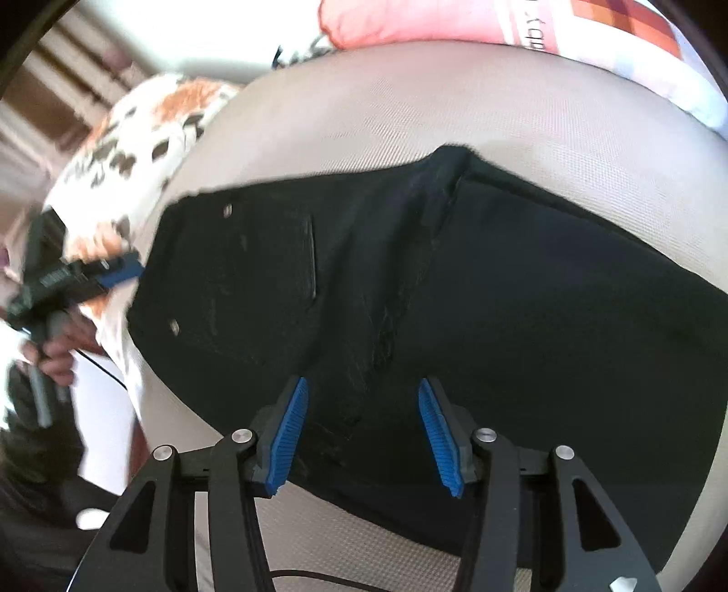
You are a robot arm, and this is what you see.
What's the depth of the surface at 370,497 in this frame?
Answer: 13.0cm
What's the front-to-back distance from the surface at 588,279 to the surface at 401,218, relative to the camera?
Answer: 5.1cm
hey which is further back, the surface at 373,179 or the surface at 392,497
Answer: the surface at 373,179
